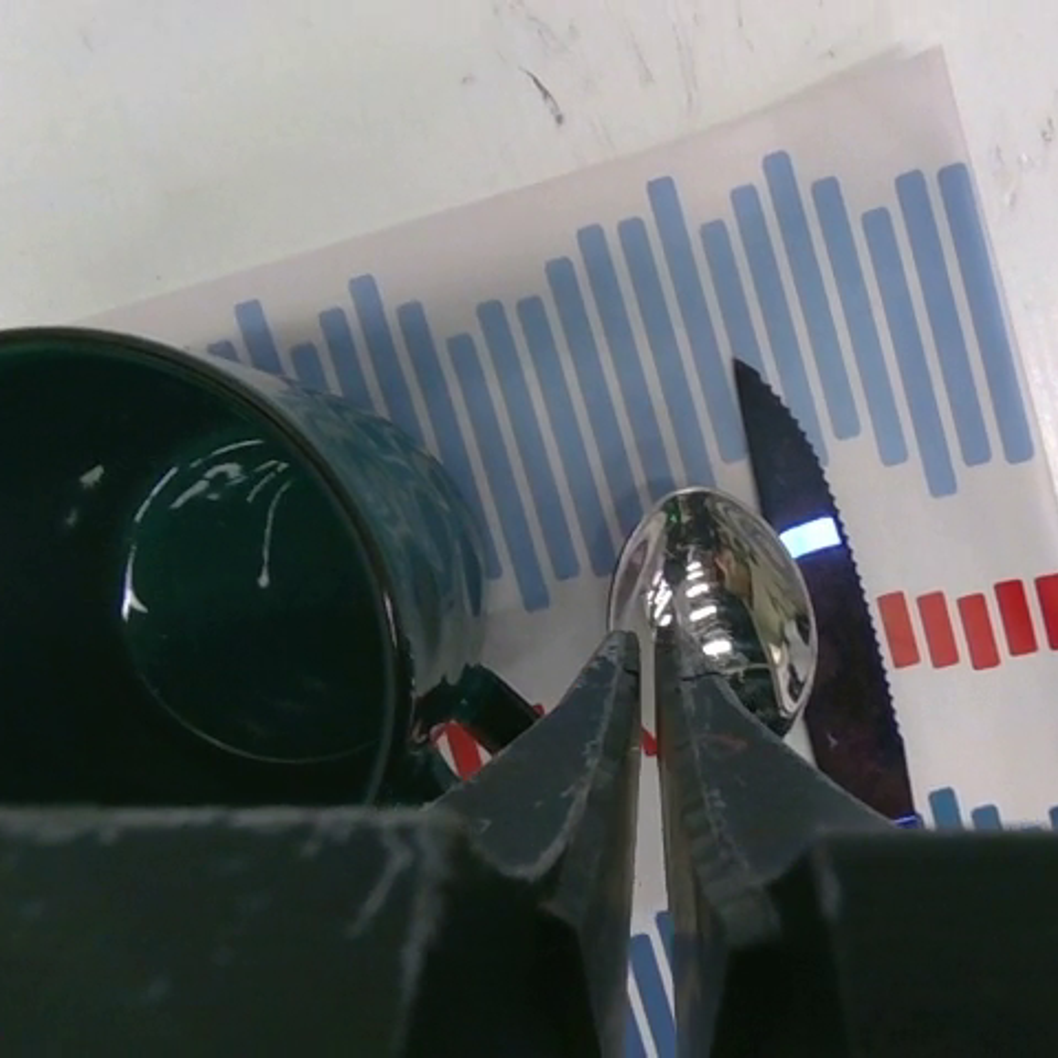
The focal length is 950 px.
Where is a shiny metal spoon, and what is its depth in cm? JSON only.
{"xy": [706, 578], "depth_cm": 16.7}
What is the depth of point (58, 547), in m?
0.159
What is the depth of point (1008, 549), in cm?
20.3
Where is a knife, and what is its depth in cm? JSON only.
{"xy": [854, 737], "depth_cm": 20.9}
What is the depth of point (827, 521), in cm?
20.4
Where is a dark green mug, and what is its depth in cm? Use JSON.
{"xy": [102, 589], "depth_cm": 17.6}
